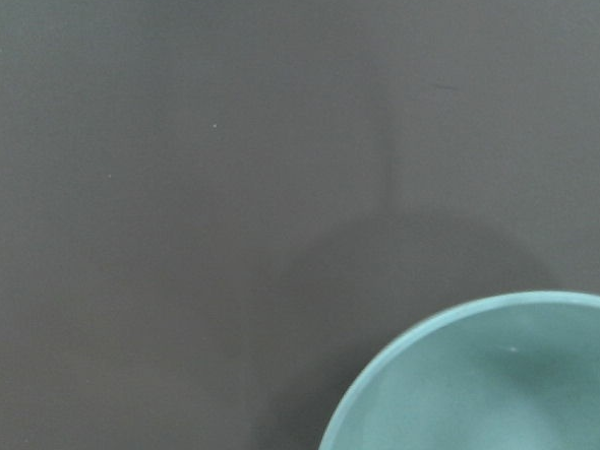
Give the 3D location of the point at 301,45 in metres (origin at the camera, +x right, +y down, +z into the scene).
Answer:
(0.001, -0.072, 0.192)

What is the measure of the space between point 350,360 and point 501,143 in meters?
0.105

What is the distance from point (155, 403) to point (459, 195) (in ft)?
0.500

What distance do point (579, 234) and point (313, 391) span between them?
0.122 m

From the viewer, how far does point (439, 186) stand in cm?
18.6

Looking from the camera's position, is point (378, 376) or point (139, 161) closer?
point (378, 376)

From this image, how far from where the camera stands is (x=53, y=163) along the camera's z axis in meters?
0.203

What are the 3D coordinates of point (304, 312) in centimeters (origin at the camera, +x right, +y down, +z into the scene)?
(0.2, 3.6, 19.3)

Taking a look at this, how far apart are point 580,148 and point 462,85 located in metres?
0.051

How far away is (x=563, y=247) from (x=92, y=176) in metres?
0.193

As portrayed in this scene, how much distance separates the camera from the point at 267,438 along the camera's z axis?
0.194 metres

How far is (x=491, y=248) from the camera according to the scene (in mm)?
185

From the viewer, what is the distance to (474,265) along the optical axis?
185mm

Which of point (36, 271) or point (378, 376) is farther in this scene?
point (36, 271)

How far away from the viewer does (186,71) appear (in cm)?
19.7

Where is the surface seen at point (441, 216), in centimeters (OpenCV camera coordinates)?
(5.6, -0.3, 18.7)

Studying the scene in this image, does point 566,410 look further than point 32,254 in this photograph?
No

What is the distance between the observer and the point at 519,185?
0.183m

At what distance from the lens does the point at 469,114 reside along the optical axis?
7.29 inches

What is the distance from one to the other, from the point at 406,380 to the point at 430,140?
9.4cm

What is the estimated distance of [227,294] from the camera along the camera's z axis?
19.6 cm
